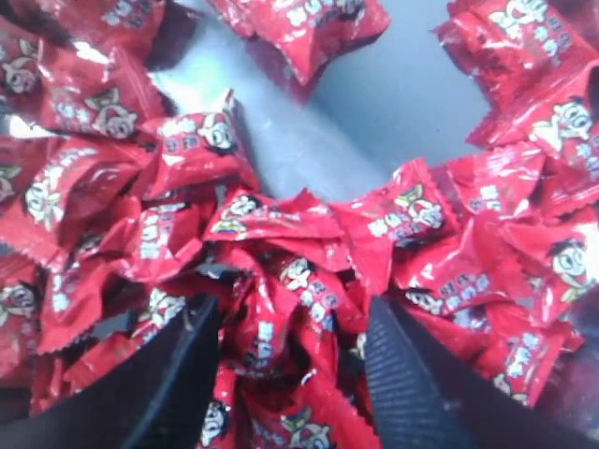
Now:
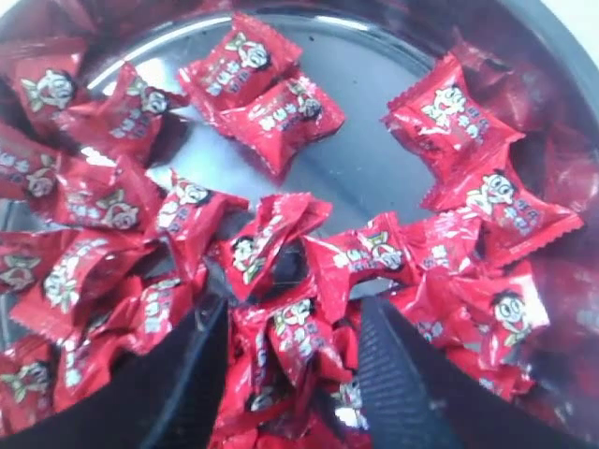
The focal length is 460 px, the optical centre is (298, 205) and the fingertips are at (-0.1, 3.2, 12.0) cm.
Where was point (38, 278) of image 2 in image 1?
[19, 190]
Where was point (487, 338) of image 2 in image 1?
[540, 292]
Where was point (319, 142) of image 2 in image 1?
[356, 52]
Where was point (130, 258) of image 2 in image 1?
[125, 172]
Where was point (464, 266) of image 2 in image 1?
[521, 209]
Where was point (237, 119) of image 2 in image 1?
[259, 9]
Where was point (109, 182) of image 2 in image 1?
[102, 79]
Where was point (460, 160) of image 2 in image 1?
[528, 84]
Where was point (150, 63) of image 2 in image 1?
out of view
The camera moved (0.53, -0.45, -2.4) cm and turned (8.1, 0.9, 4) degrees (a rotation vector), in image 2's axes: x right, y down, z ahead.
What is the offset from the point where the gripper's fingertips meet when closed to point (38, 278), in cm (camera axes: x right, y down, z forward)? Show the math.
In image 1: (19, 190)
Lens distortion: small
Corrected for the turn = (19, 190) rotated by (-8.1, -0.9, -4) degrees = (9, 276)
Disparity in x = 9 - 38 = -29 px
Pixels from centre = 9 - 298 = -289 px
Depth = (focal length * move right - pixels from centre * move ahead) / disparity = (460 * 0.53 - (-289) * (-2.4)) / (-29) = (243.8 - 693.6) / (-29) = -449.8 / (-29) = 15.5 cm
Right of the camera ~ -8.6 cm
Down from the camera ~ 2.4 cm
Offset = (right, down, depth) - fingertips = (-8.6, 2.4, 15.5) - (-0.1, 3.2, 12.0) = (-8.5, -0.8, 3.5) cm
Would the fingertips close on that exact spot? no
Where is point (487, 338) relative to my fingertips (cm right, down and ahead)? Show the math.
In image 1: (540, 292)
Lens distortion: small
Corrected for the turn = (540, 292) rotated by (-8.1, -0.9, -4) degrees = (547, 343)
Disparity in x = 547 - 487 = 60 px
Pixels from centre = 547 - 298 = 249 px
Depth = (focal length * move right - pixels from centre * move ahead) / disparity = (460 * 0.53 - 249 * (-2.4)) / 60 = (243.8 - (-597.6)) / 60 = 841.4 / 60 = 14.0 cm
Right of the camera = (x - centre x) * depth / focal length = (487 - 298) * 14.0 / 460 = 5.8 cm
Down from the camera = (y - centre y) * depth / focal length = (338 - 205) * 14.0 / 460 = 4.0 cm
Offset = (right, down, depth) - fingertips = (5.8, 4.0, 14.0) - (-0.1, 3.2, 12.0) = (5.9, 0.8, 2.0) cm
Would the fingertips close on that exact spot? no
